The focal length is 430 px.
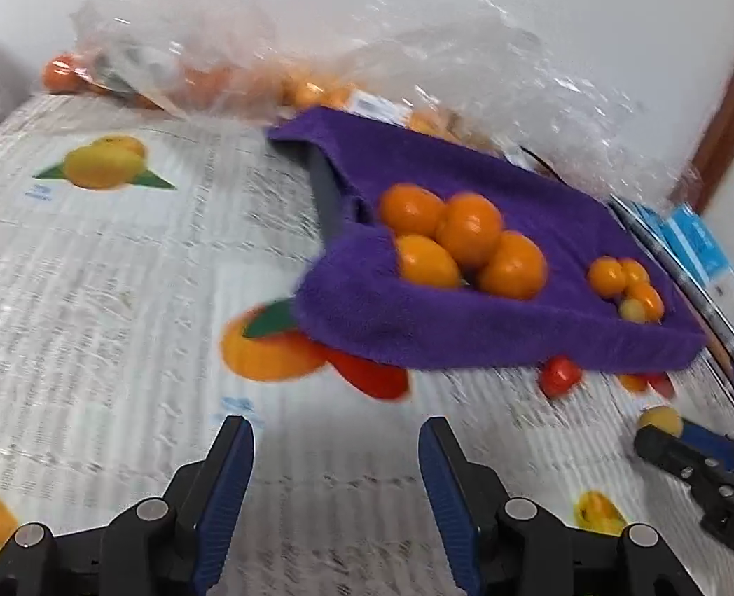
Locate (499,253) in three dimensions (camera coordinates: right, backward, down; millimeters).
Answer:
(72, -228, -24)

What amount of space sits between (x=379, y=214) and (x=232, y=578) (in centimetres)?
20.5

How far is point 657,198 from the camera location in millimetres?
566

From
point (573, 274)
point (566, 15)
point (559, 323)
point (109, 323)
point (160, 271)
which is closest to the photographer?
point (109, 323)

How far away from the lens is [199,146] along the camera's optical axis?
27.4 cm

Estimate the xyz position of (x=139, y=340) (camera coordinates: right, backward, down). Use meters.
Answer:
(-0.087, -0.149, 0.016)

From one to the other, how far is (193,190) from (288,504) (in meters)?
0.186

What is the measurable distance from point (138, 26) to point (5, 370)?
9.58 inches

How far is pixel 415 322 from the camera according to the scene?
174 mm

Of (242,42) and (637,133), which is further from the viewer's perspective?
(637,133)

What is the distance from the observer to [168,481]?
116mm

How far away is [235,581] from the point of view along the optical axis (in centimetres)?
10.0

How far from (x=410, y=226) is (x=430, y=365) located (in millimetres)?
86

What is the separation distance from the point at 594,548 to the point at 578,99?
1.816 feet

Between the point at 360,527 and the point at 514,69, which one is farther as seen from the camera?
the point at 514,69

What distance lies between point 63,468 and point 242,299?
106mm

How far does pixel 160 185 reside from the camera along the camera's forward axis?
0.742 ft

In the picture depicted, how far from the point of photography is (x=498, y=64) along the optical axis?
1.473 ft

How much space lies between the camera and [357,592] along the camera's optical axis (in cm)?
11.0

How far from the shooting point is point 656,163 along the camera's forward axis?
590 mm

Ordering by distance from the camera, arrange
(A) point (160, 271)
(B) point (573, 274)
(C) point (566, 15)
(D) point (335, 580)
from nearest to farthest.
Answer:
(D) point (335, 580)
(A) point (160, 271)
(B) point (573, 274)
(C) point (566, 15)

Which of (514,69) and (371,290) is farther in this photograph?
(514,69)

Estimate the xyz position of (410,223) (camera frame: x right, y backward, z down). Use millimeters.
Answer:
(25, -241, -42)
